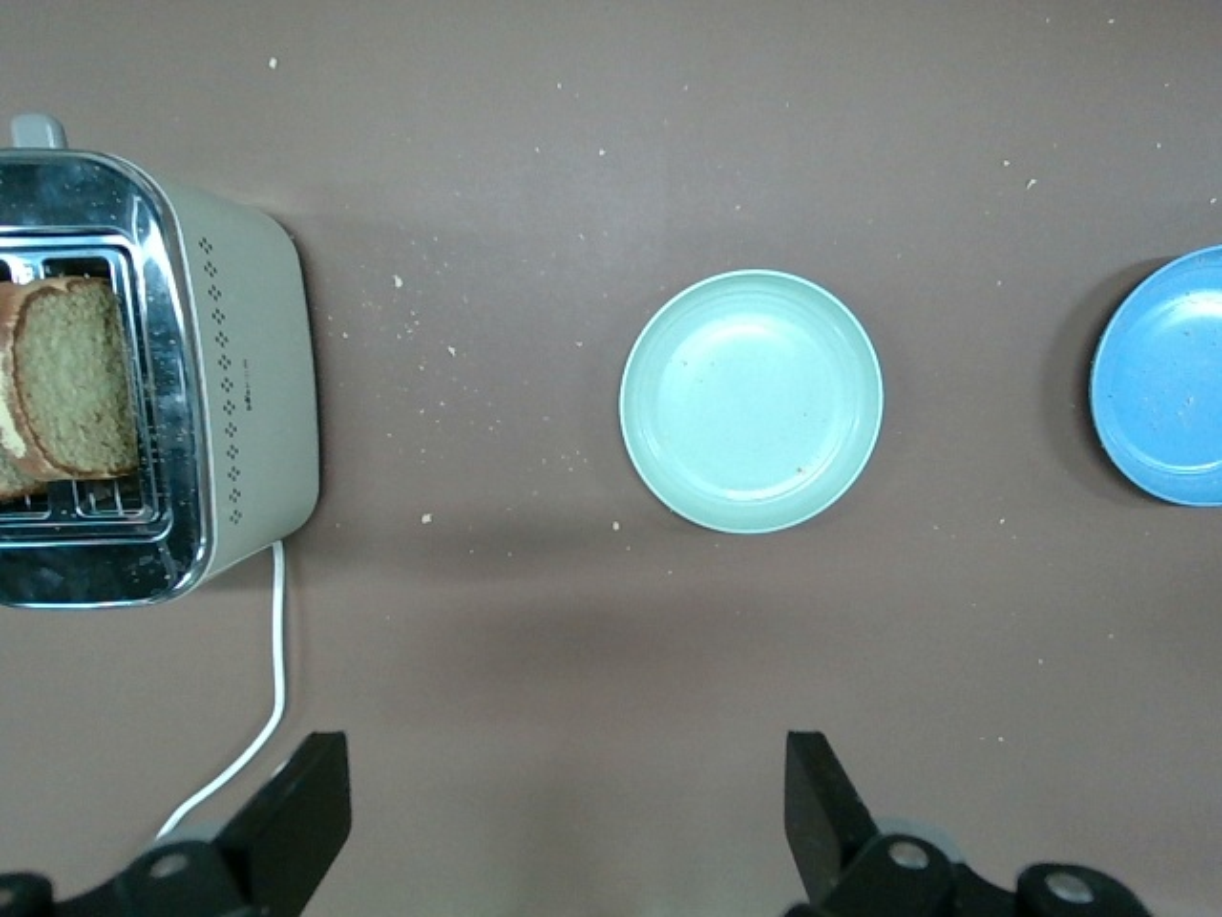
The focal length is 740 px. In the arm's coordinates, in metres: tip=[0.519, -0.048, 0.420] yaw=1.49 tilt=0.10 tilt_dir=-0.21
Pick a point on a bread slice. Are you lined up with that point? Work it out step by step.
Bread slice: at (65, 390)
Spot straight below the gripper: (610, 444)
Error right in the image ≈ -0.269 m
Error up in the image ≈ 0.066 m
Image right, in the arm's axes = (cos(yaw), sin(yaw)) = (cos(1.49), sin(1.49)) = (0.081, 0.997)
Image up, in the arm's axes = (-sin(yaw), cos(yaw)) = (-0.997, 0.081)
Move = error right × image right + error up × image up = -0.269 × (0.081, 0.997) + 0.066 × (-0.997, 0.081) = (-0.088, -0.263) m
Goal = tip + move = (0.519, -0.048) + (-0.088, -0.263) = (0.431, -0.311) m
Distance to move = √((-0.088)² + (-0.263)²) = 0.277 m
Lined up (within 0.02 m)? 0.277 ≥ 0.02, so no
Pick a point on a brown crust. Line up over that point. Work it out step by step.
Brown crust: at (20, 297)
Spot straight below the gripper: (610, 444)
Error right in the image ≈ -0.275 m
Error up in the image ≈ 0.112 m
Image right, in the arm's axes = (cos(yaw), sin(yaw)) = (cos(1.49), sin(1.49)) = (0.081, 0.997)
Image up, in the arm's axes = (-sin(yaw), cos(yaw)) = (-0.997, 0.081)
Move = error right × image right + error up × image up = -0.275 × (0.081, 0.997) + 0.112 × (-0.997, 0.081) = (-0.134, -0.265) m
Goal = tip + move = (0.519, -0.048) + (-0.134, -0.265) = (0.385, -0.313) m
Distance to move = √((-0.134)² + (-0.265)²) = 0.297 m
Lined up to begin with (within 0.02 m)? 0.297 ≥ 0.02, so no
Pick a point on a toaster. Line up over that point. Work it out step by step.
Toaster: at (201, 268)
Spot straight below the gripper: (610, 444)
Error right in the image ≈ -0.221 m
Error up in the image ≈ 0.129 m
Image right, in the arm's axes = (cos(yaw), sin(yaw)) = (cos(1.49), sin(1.49)) = (0.081, 0.997)
Image up, in the arm's axes = (-sin(yaw), cos(yaw)) = (-0.997, 0.081)
Move = error right × image right + error up × image up = -0.221 × (0.081, 0.997) + 0.129 × (-0.997, 0.081) = (-0.147, -0.210) m
Goal = tip + move = (0.519, -0.048) + (-0.147, -0.210) = (0.372, -0.258) m
Distance to move = √((-0.147)² + (-0.210)²) = 0.256 m
Lined up to begin with (within 0.02 m)? 0.256 ≥ 0.02, so no
